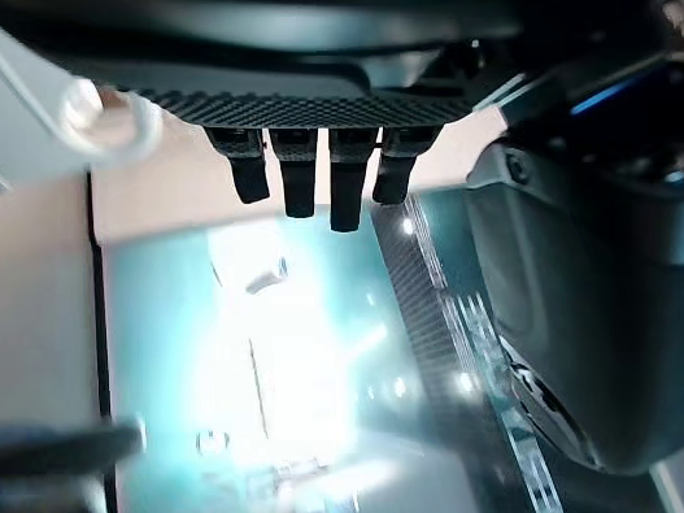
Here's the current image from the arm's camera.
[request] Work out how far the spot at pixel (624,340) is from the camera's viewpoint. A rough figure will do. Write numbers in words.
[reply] three inches
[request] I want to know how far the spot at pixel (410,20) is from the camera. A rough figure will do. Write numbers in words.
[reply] two inches
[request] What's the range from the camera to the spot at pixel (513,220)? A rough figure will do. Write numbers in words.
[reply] three inches
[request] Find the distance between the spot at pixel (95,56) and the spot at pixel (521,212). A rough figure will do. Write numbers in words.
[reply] three inches
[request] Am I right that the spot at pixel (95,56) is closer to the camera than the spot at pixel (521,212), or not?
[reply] yep
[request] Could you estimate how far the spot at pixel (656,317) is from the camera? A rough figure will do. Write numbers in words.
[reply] three inches
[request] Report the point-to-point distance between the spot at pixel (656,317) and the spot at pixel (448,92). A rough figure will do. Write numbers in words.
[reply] two inches
